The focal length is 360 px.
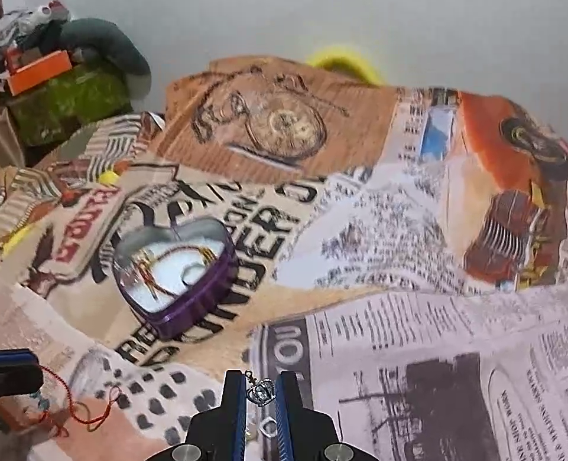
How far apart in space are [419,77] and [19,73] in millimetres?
1561

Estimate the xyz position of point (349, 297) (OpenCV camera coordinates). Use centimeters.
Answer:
(4.4, 4.3, 23.8)

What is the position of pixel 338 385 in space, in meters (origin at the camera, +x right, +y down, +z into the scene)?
(0.032, 0.085, 0.190)

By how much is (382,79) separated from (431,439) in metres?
1.349

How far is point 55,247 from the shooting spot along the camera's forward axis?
0.336 meters

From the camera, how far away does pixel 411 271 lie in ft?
0.829

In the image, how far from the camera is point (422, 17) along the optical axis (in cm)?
107.3

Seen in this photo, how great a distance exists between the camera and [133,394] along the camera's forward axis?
0.587ft

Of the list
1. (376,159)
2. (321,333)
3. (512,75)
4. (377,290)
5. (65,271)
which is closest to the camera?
(321,333)

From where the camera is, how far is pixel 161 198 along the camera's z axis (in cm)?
39.8

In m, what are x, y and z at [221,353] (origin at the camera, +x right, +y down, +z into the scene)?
(-0.036, 0.072, 0.203)

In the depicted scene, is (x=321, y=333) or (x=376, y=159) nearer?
(x=321, y=333)

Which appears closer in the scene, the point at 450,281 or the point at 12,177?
the point at 450,281

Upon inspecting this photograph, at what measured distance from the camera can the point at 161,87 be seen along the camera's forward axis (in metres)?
1.612

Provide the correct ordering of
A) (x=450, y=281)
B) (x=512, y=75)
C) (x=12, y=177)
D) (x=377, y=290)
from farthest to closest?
1. (x=512, y=75)
2. (x=12, y=177)
3. (x=450, y=281)
4. (x=377, y=290)

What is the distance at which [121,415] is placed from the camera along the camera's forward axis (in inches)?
6.56

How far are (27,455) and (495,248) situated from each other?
0.430m

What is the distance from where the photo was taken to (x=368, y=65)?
4.164 feet

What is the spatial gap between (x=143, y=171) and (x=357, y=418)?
1.621 ft

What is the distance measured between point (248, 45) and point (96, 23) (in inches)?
26.79

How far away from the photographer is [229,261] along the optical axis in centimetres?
28.1

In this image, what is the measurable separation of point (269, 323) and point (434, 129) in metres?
0.549

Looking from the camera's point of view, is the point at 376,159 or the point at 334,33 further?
the point at 334,33
